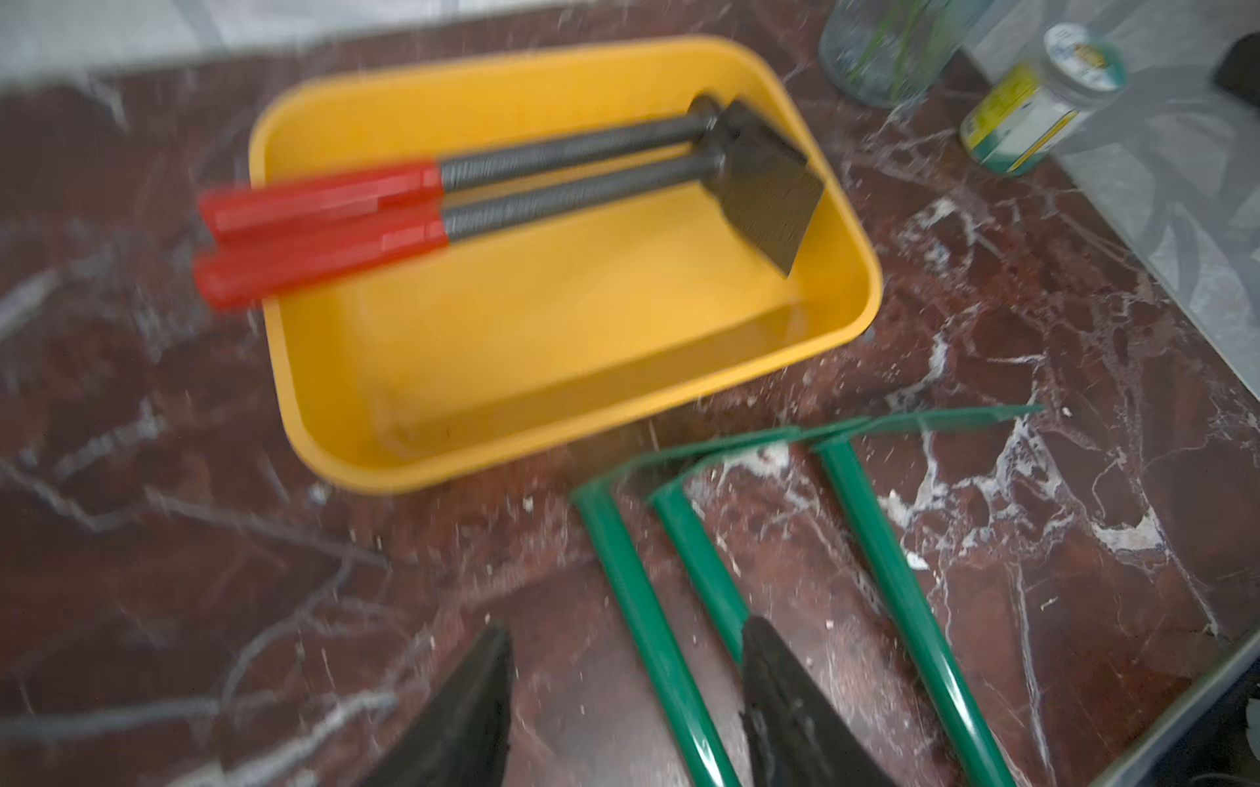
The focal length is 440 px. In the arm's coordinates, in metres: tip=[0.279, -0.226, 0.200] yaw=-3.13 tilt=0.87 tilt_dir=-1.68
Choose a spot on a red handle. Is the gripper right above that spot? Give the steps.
Red handle: pixel (247, 271)
Going straight down, the gripper lands at: (581, 607)
Error right in the image ≈ -0.165 m
Error up in the image ≈ 0.136 m
Image right, in the arm's axes = (cos(yaw), sin(yaw)) = (cos(-3.13), sin(-3.13)) = (-1.000, -0.012)
Image up, in the arm's axes = (-sin(yaw), cos(yaw)) = (0.012, -1.000)
Move = error right × image right + error up × image up = -0.165 × (-1.000, -0.012) + 0.136 × (0.012, -1.000) = (0.167, -0.134) m
Target = tip + move = (0.279, -0.226) + (0.167, -0.134) = (0.446, -0.360) m
Length of the move = √(0.167² + (-0.134)²) = 0.214 m
Lined up (within 0.02 m)? 0.214 ≥ 0.02, so no
